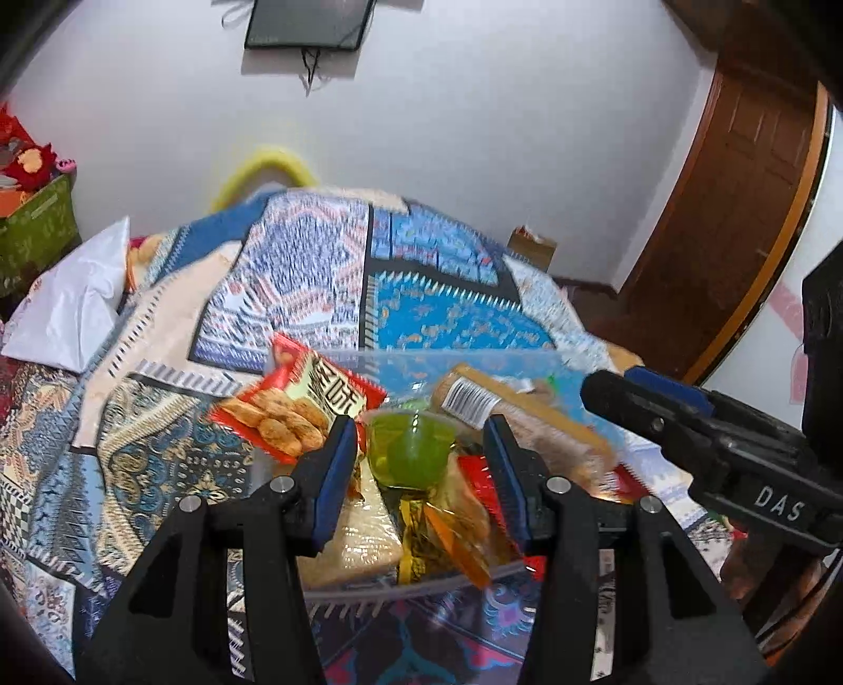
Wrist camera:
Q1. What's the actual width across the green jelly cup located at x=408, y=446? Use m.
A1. 0.046 m

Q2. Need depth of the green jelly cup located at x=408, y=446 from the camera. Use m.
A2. 0.167 m

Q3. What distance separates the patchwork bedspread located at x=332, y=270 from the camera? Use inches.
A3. 14.6 in

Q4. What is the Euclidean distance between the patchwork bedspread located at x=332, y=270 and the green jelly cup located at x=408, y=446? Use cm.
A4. 26.9 cm

